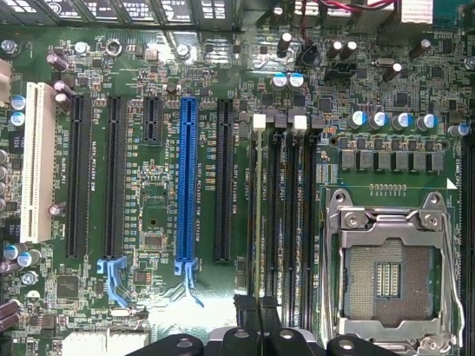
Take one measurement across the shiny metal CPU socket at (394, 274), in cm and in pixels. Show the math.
Physical size ≈ 6.8 cm
Edge pixels: (338, 280), (453, 268)
Size in the image = √((453 - 338)² + (280 - 268)²) = 116 px
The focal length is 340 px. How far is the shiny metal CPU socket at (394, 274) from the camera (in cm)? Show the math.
Depth = focal length × physical size / size in the image = 340 × 6.8 / 116 = 19.9 cm
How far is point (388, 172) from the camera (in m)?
0.201
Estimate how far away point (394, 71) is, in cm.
19.3
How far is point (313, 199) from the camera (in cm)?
19.7
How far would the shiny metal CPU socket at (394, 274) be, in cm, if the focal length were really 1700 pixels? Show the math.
Depth = focal length × physical size / size in the image = 1700 × 6.8 / 116 = 99.7 cm
